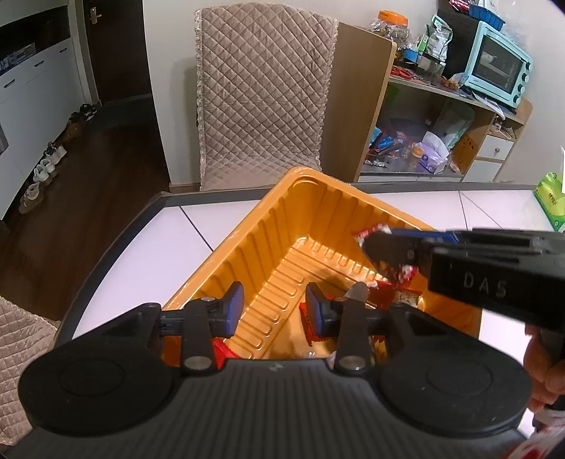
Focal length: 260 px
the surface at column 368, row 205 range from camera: 229 millimetres
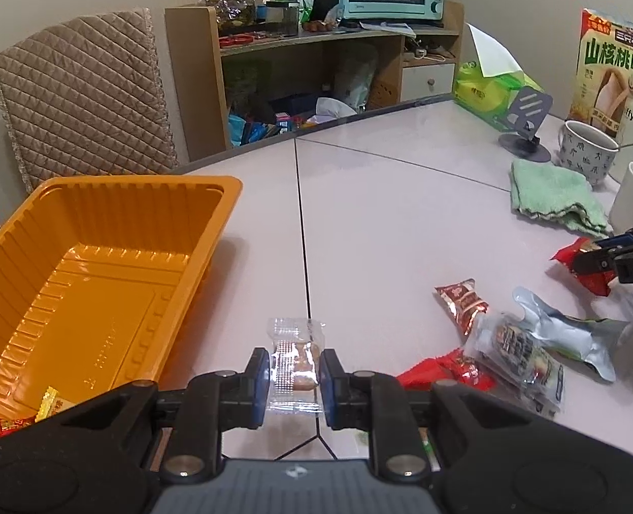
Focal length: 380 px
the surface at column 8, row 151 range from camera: 852 millimetres
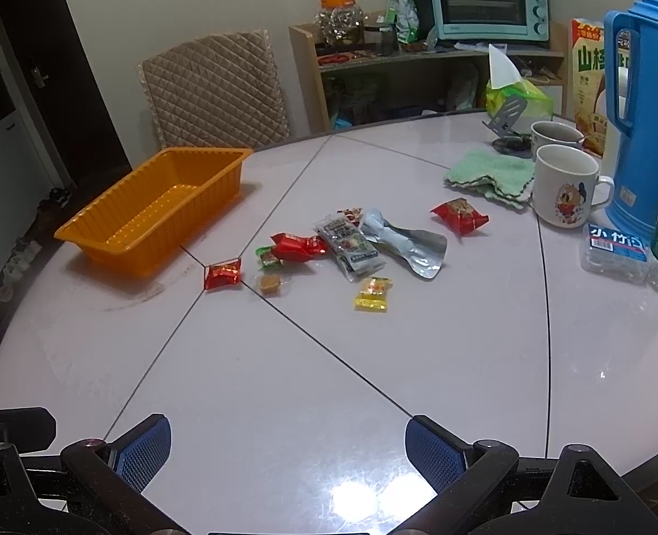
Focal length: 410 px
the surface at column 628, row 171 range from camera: 418 millimetres
